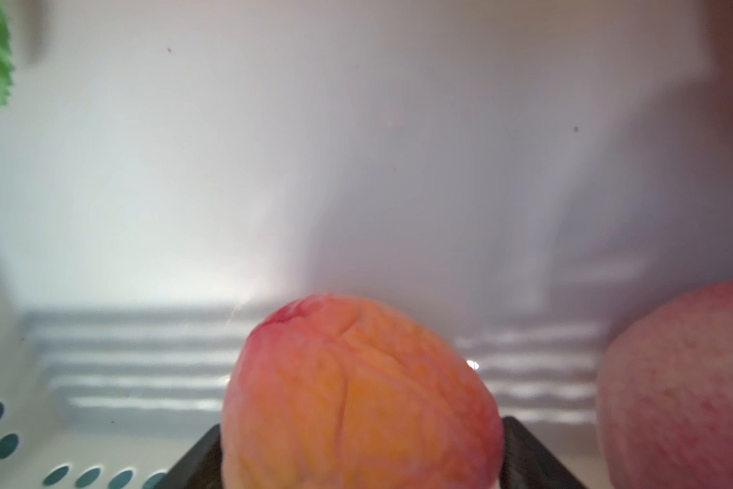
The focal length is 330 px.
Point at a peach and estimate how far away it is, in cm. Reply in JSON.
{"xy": [362, 428], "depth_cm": 6.9}
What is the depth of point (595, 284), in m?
0.103
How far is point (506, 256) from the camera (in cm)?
10.4
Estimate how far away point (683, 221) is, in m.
0.094
